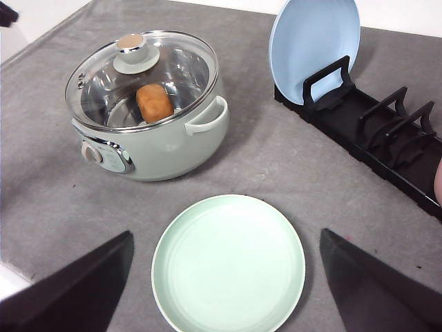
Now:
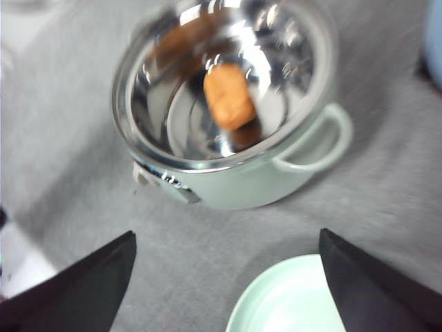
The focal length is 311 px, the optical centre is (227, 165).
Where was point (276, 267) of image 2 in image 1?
[190, 209]
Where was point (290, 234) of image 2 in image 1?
[200, 194]
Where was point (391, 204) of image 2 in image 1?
[263, 168]
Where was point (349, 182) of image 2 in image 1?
[237, 159]
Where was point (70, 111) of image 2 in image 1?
[11, 133]
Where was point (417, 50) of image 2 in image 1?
[273, 84]
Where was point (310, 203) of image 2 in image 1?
[213, 175]
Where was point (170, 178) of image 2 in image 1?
[113, 143]
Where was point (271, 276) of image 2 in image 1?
[187, 216]
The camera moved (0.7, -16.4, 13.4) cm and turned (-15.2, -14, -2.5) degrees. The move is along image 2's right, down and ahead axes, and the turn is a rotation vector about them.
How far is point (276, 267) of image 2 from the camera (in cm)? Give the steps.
Match in image 1: (190, 209)
Lens distortion: small
With the camera's turn undone = (190, 209) rotated by (15.2, 14, 2.5) degrees = (267, 126)
Disparity in y = 126 − 267 = -141 px
Pixels from centre = 126 − 165 = -39 px
Depth = (focal length × move down − pixels from centre × move ahead) ÷ disparity = (311 × (-16.4) − (-39) × 13.4) ÷ (-141) = (-5100.4 − (-522.6)) ÷ (-141) = -4577.8 ÷ (-141) = 32.5 cm
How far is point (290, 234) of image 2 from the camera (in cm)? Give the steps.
Match in image 1: (200, 194)
Lens distortion: small
With the camera's turn undone = (200, 194) rotated by (15.2, 14, 2.5) degrees = (278, 111)
Disparity in y = 111 − 234 = -123 px
Pixels from centre = 111 − 165 = -54 px
Depth = (focal length × move down − pixels from centre × move ahead) ÷ disparity = (311 × (-16.4) − (-54) × 13.4) ÷ (-123) = (-5100.4 − (-723.6)) ÷ (-123) = -4376.8 ÷ (-123) = 35.6 cm
